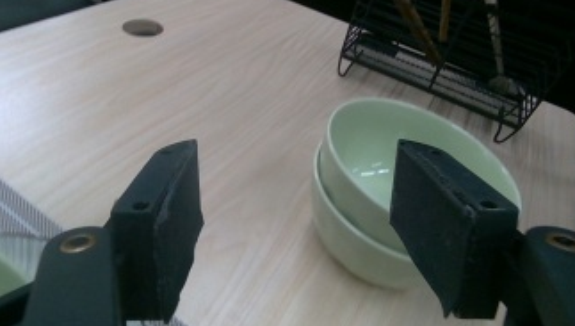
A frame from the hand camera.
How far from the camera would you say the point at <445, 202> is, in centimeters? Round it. 7 centimeters
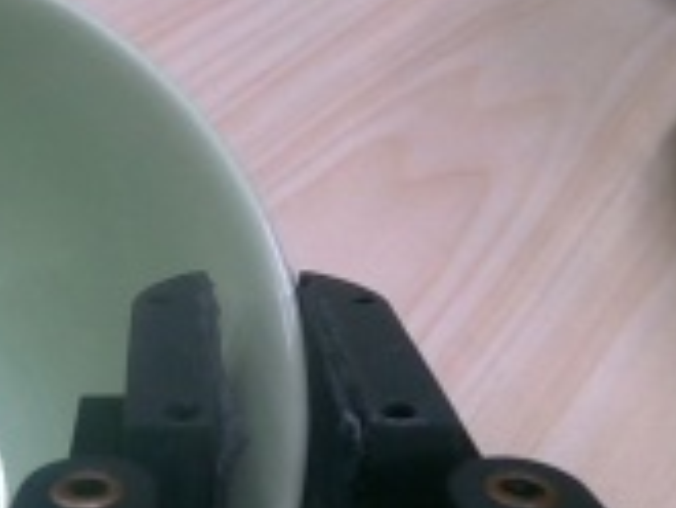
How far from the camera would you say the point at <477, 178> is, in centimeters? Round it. 23 centimeters
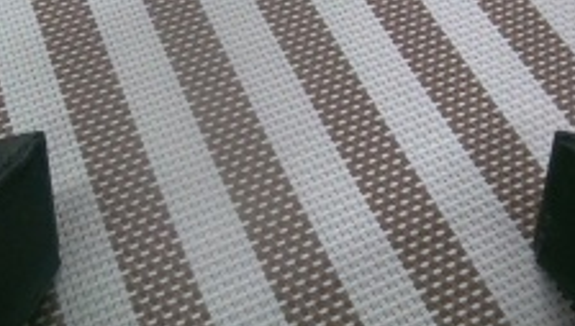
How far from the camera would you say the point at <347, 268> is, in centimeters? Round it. 10 centimeters
